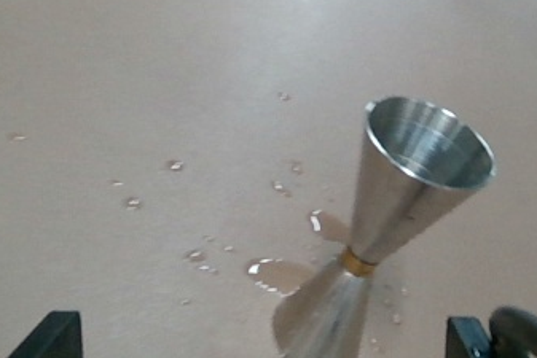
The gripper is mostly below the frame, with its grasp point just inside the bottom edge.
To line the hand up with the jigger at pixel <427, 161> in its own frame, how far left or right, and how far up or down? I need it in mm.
right 56 / up 39
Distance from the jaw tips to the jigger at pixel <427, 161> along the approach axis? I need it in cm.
6.8
